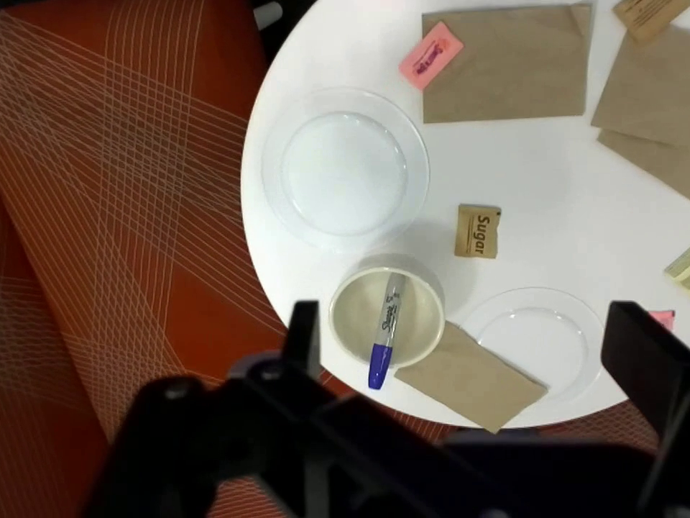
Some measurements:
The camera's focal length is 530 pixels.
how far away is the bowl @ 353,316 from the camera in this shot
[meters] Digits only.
0.637

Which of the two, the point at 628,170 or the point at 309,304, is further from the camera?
point at 628,170

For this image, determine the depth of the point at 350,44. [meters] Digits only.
0.542

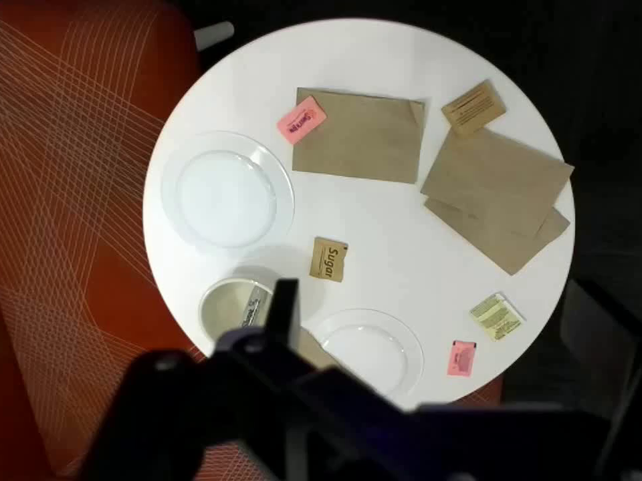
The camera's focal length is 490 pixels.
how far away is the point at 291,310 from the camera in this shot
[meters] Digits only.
0.134

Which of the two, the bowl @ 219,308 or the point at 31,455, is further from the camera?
point at 31,455

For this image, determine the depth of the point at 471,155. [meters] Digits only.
0.623

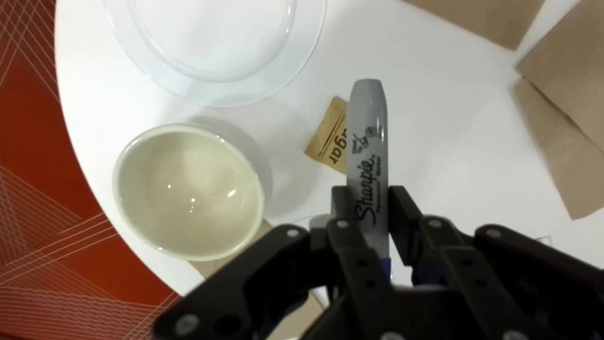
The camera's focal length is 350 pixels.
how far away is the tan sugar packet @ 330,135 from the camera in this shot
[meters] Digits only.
0.328

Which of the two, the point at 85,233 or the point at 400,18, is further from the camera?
point at 85,233

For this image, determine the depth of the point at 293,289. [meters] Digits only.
0.121

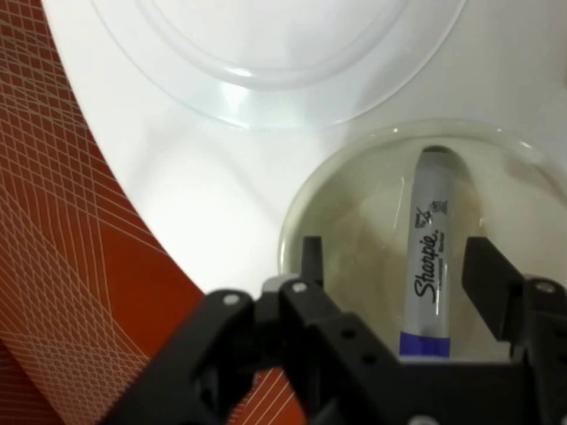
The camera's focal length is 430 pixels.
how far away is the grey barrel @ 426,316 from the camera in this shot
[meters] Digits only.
0.189

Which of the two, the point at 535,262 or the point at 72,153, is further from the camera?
point at 72,153

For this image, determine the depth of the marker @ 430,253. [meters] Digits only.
0.194

